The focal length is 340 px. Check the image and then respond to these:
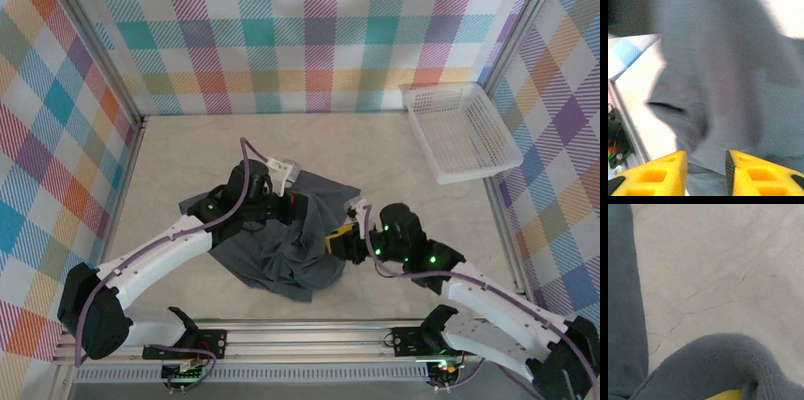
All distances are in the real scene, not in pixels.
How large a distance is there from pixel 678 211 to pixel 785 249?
0.525 feet

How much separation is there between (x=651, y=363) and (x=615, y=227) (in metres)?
0.137

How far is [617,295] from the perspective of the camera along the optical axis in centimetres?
31.7

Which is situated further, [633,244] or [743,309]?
[743,309]

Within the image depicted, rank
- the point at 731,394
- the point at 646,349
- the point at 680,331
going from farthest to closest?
1. the point at 680,331
2. the point at 646,349
3. the point at 731,394

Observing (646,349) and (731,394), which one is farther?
(646,349)

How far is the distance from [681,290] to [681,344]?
5.7cm

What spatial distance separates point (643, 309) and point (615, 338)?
0.124 ft

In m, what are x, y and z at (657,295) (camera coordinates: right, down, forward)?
(-0.048, -0.007, 0.341)

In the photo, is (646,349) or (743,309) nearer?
(646,349)

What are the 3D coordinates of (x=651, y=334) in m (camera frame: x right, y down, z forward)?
(-0.050, 0.030, 0.323)

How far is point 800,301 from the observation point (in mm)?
435

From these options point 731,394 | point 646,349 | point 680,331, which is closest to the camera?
point 731,394

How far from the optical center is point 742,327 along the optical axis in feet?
1.229

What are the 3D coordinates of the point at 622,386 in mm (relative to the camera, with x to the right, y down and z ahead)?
(-67, 69, 288)

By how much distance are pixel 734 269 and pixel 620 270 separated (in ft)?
0.445

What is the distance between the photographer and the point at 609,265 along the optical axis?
0.324 m

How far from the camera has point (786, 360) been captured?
1.273 feet

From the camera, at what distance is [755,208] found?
45.7cm

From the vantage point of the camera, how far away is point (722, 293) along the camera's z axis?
37.9 cm

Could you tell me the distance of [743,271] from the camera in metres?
0.405

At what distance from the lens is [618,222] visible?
0.342 meters

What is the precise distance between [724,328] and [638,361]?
0.104 metres
